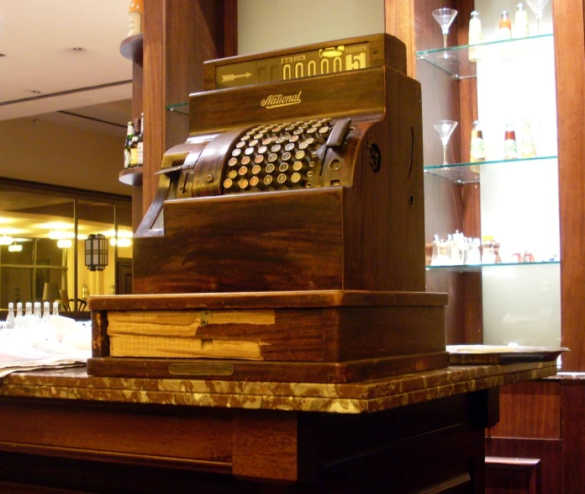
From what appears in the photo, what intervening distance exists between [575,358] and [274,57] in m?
1.35

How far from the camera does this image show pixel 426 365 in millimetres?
1102

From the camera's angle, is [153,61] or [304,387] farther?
[153,61]

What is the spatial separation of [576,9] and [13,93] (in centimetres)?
551

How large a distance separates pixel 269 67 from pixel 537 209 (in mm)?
1522

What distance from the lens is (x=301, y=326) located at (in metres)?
0.93

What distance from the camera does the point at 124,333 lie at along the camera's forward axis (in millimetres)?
1068

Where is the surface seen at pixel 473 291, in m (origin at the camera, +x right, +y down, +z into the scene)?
(0.59, 0.14, 2.71)

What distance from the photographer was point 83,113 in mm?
8188

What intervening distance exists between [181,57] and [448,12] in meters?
0.91

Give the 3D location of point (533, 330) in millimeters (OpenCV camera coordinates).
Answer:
(749, 259, 2602)

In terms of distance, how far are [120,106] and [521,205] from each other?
5878 mm

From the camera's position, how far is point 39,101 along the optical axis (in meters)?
7.14

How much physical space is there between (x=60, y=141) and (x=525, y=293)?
276 inches

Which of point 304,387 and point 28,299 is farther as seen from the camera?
point 28,299

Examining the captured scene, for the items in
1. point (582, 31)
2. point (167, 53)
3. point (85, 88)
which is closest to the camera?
point (582, 31)

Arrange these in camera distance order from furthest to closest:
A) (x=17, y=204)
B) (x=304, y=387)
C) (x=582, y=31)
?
(x=17, y=204) > (x=582, y=31) > (x=304, y=387)

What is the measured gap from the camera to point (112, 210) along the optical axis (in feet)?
32.6

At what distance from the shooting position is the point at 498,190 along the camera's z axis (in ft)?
8.82

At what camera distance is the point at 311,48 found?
130 centimetres

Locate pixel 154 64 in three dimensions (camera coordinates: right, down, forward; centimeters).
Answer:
(-47, -62, 285)

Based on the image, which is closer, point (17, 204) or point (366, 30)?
point (366, 30)

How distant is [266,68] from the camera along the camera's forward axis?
1341mm
